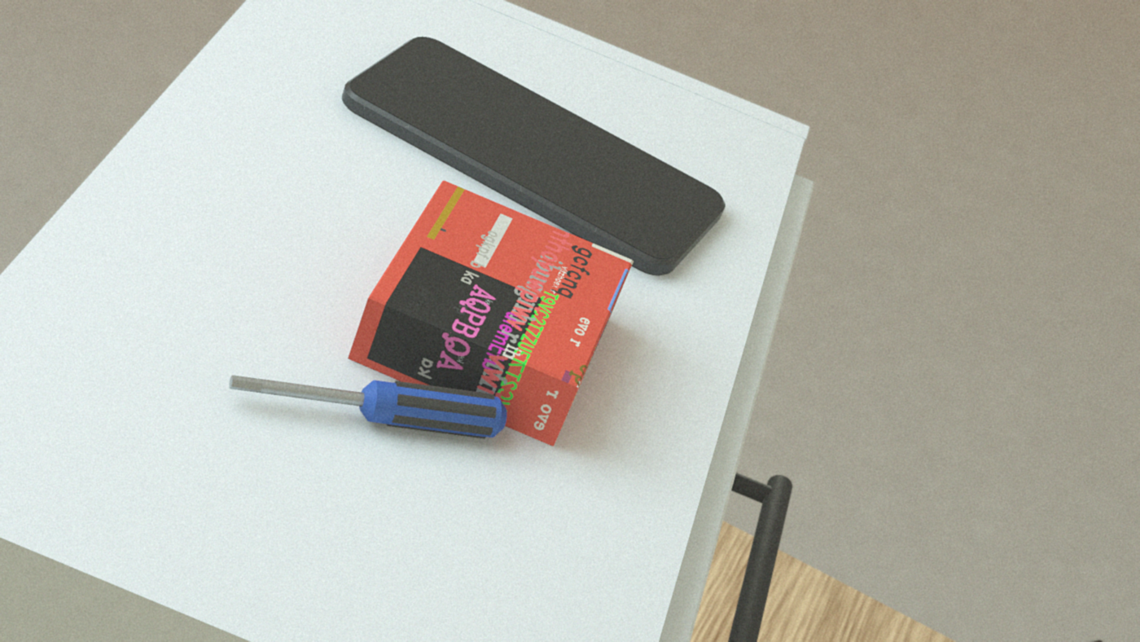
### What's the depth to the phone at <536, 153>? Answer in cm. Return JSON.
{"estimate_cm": 86.3}

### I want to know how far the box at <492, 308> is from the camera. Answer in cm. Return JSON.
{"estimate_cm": 73.2}

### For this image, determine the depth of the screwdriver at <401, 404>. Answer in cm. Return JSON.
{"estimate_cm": 70.1}

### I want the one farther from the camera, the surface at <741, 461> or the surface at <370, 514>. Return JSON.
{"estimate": "surface at <741, 461>"}

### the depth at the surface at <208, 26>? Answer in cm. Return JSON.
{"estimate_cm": 341.2}

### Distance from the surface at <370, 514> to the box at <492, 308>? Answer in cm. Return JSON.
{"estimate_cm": 9.6}

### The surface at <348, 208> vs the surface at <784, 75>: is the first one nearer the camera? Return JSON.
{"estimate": true}

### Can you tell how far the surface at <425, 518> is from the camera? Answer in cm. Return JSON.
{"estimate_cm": 67.9}

